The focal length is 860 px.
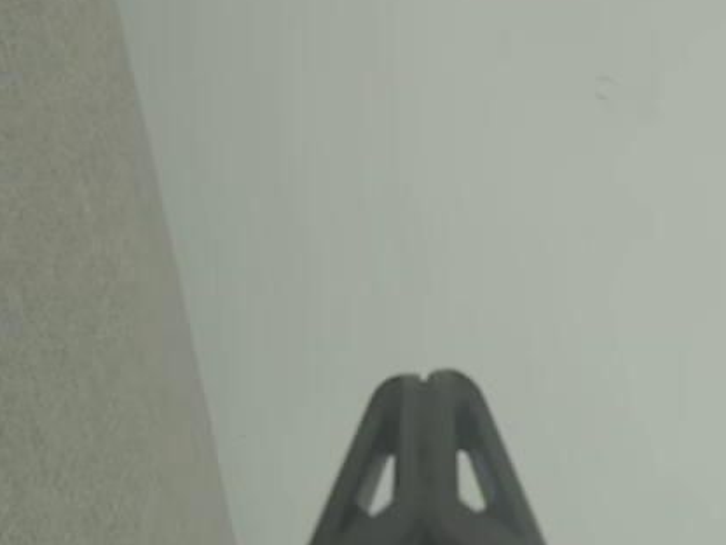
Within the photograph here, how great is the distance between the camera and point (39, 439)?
0.905ft

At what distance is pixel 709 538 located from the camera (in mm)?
754

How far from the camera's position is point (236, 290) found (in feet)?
2.17

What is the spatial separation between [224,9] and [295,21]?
1.75 inches

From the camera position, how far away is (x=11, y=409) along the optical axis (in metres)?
0.26

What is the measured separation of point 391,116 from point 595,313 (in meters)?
0.22

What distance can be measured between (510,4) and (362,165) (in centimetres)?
14.5

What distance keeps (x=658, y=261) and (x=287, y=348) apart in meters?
0.29

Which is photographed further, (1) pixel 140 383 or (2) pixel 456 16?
(2) pixel 456 16

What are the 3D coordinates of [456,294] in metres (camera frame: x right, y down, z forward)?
(0.071, 0.017, 0.648)

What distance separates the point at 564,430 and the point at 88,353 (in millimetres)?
483

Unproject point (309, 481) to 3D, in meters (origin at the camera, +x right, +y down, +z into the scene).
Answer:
(-0.047, 0.183, 0.748)

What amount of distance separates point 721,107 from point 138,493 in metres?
0.44

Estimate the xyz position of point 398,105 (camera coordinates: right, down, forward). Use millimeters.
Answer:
(24, -110, 581)

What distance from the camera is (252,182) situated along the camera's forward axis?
0.62 m

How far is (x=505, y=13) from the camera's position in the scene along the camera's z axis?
54.7 centimetres

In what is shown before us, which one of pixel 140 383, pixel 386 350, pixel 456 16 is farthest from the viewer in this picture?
pixel 386 350

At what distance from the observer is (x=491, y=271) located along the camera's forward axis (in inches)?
25.06

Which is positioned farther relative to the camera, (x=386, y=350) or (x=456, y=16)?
(x=386, y=350)

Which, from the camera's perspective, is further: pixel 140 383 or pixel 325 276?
pixel 325 276

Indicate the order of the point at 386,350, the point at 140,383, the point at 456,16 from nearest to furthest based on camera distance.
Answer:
the point at 140,383, the point at 456,16, the point at 386,350

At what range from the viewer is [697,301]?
63.5 cm

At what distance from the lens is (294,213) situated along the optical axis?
626mm
